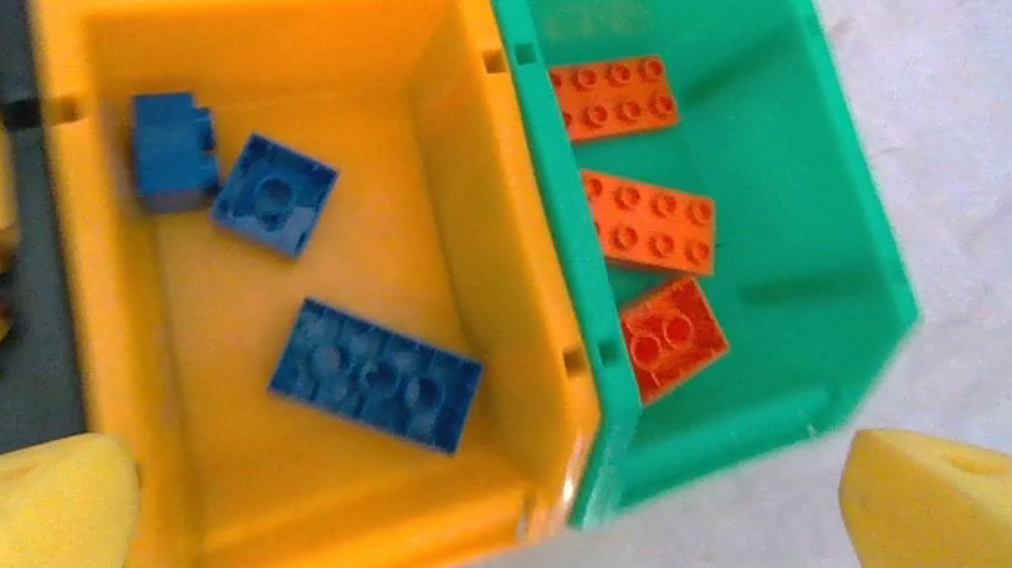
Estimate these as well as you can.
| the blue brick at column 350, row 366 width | 29 millimeters |
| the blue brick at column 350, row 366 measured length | 63 millimeters |
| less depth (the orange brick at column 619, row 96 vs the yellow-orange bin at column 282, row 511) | The yellow-orange bin |
